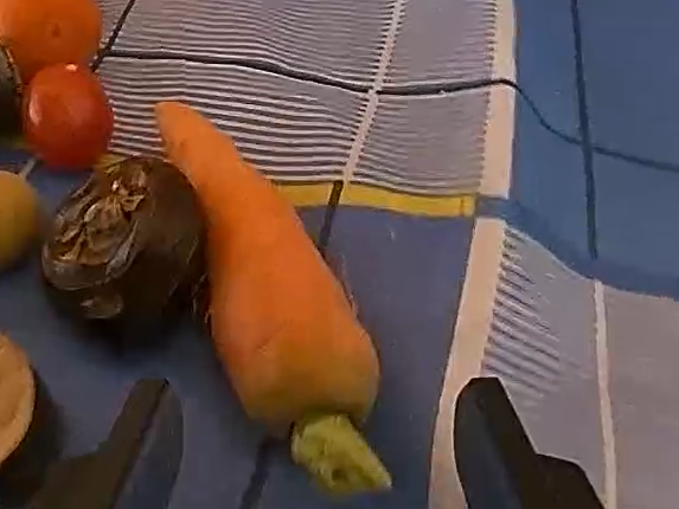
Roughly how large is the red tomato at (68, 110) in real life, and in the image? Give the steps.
Real size ≈ 3.0 cm
Opposite edges: (68, 65), (68, 169)
Size in the image = 169 − 65 = 104 px
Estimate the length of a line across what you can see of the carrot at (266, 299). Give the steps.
Real size ≈ 2.9 cm
Opposite edges: (211, 329), (328, 266)
Size in the image = √((328 − 211)² + (329 − 266)²) = 133 px
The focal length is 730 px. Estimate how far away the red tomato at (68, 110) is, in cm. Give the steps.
Distance = focal length × real size / size in the image = 730 × 3.0 / 104 = 21.1 cm
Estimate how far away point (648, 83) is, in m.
0.24
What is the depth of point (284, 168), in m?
0.20
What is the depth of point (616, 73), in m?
0.24
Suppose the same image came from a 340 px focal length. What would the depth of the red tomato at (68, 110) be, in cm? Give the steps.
Distance = focal length × real size / size in the image = 340 × 3.0 / 104 = 9.8 cm
